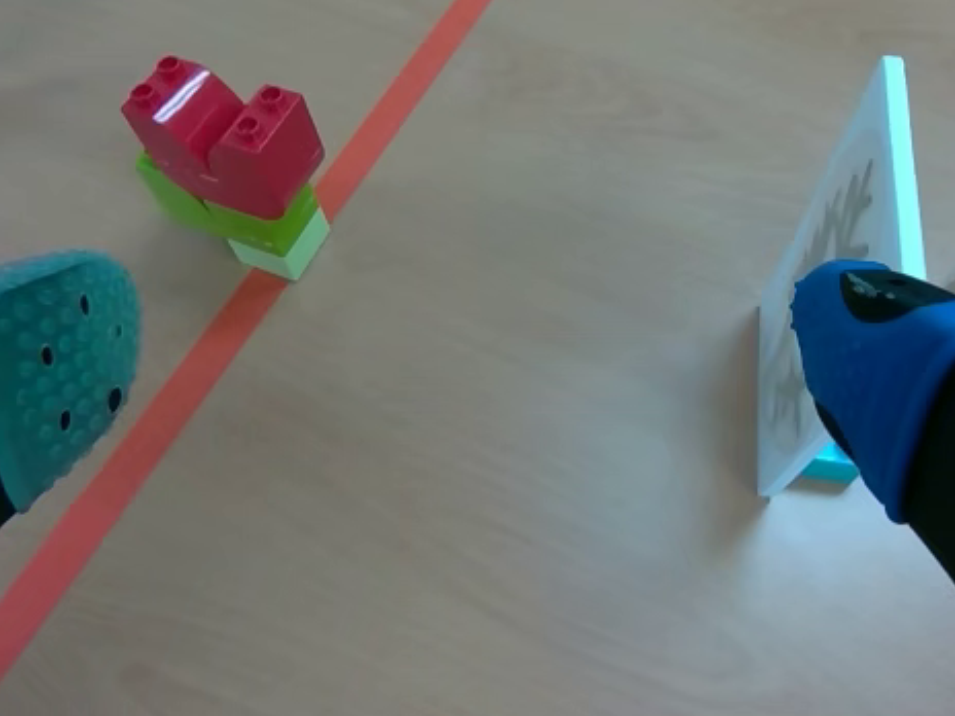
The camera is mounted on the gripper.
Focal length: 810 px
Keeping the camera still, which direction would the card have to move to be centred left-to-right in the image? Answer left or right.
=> left
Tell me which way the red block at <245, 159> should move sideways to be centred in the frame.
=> right
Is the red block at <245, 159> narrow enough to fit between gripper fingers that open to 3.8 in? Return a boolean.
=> true
